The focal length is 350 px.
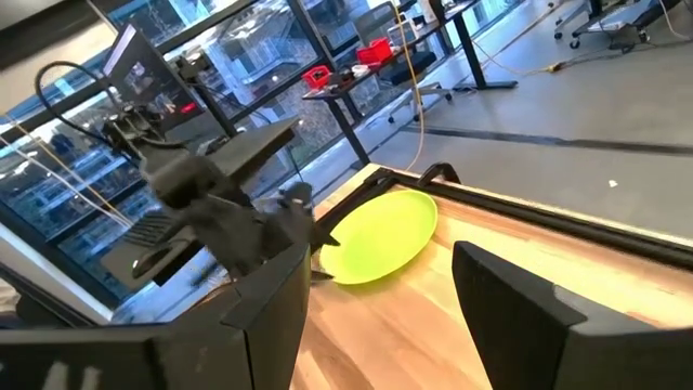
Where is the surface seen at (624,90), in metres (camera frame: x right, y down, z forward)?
(1.821, -0.712, 2.332)

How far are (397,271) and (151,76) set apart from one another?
1.15 metres

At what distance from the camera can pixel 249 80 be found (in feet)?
12.44

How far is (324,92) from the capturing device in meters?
2.87

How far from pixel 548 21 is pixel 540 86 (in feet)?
5.90

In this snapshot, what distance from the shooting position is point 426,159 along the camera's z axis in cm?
296.4

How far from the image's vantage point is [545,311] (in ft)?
0.21

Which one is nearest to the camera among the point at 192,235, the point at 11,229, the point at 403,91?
the point at 192,235

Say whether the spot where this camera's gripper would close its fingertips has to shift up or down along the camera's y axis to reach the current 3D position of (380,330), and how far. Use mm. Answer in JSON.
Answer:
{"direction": "down", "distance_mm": 177}

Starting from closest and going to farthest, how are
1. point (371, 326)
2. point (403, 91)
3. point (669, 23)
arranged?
point (371, 326)
point (669, 23)
point (403, 91)

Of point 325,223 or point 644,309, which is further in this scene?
point 325,223

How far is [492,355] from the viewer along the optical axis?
0.08m

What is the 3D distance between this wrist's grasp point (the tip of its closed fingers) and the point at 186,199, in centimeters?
37.4

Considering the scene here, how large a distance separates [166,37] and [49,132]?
138.1 cm

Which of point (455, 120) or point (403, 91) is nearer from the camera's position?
point (455, 120)

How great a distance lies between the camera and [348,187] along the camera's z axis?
3.138ft

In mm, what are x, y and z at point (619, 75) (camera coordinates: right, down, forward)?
(1936, -879, 2519)

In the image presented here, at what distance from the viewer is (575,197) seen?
179.7cm

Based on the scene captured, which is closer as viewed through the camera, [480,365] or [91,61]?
[480,365]

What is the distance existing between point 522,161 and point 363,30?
2.37 metres

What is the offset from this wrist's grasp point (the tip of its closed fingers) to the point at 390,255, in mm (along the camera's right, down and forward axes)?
(55, 87, 521)

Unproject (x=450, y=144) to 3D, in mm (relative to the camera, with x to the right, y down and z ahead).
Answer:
(822, -435, 2957)

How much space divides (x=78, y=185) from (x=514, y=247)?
13.144 feet

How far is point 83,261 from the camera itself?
3.40 m

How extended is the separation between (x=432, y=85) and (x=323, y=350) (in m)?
4.08

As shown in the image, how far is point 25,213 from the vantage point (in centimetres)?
317.8

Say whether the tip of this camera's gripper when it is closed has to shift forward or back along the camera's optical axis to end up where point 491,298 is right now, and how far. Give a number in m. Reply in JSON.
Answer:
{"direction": "back", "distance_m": 0.027}
